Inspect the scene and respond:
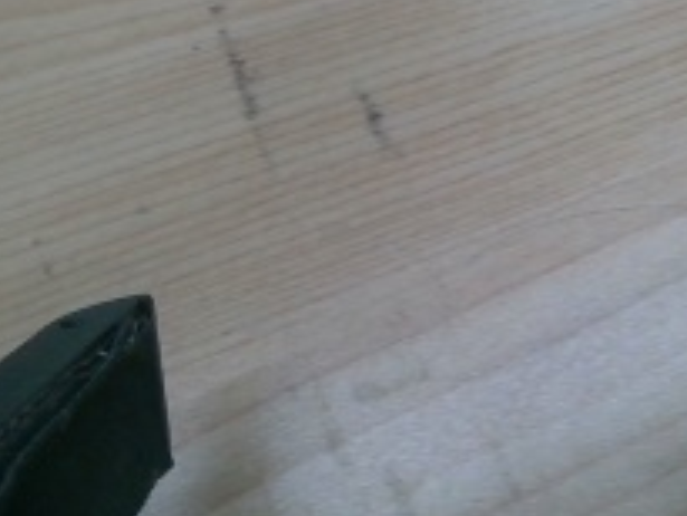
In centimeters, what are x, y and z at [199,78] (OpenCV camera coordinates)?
(-2.7, -3.4, 14.4)

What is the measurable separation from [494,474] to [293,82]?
8.1cm

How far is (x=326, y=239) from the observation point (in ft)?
0.416

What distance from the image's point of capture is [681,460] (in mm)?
105

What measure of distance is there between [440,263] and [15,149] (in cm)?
8.2

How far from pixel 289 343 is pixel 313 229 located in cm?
2.1

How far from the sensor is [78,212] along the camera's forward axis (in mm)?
134

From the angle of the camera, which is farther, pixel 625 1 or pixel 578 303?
pixel 625 1

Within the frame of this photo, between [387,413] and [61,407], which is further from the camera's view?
[387,413]

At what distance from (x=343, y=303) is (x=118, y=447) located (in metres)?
0.049

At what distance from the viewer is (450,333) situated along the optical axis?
0.118 meters

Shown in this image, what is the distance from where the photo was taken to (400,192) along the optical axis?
0.129 meters

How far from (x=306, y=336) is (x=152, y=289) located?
2.8 cm

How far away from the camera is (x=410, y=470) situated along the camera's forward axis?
10.9 centimetres

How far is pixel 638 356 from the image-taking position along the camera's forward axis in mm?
113

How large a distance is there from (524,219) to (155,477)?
7.2 centimetres

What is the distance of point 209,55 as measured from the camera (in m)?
0.146

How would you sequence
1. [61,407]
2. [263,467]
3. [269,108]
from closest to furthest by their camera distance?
[61,407]
[263,467]
[269,108]

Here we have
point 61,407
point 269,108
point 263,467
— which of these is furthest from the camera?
point 269,108

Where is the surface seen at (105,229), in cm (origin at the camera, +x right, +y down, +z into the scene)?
(-4.1, -0.5, 13.2)

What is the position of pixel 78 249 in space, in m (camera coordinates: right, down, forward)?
(-0.046, -0.001, 0.131)

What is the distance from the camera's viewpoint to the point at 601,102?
0.436 feet
